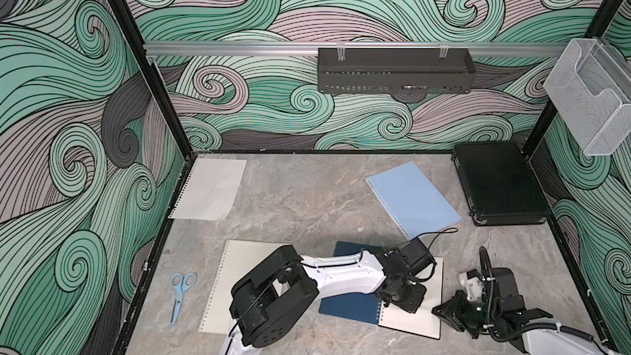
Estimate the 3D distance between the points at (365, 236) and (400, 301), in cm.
26.7
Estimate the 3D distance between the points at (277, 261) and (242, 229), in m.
0.557
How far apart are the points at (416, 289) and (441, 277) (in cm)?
15.4
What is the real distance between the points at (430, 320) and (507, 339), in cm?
25.3
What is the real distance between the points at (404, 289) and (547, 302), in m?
0.415
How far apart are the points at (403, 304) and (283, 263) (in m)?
0.386
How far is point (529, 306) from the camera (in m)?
0.889
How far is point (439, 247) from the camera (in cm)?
100.1
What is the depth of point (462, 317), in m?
0.780
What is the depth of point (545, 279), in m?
0.938
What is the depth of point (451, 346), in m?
0.829
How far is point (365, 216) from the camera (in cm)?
107.0
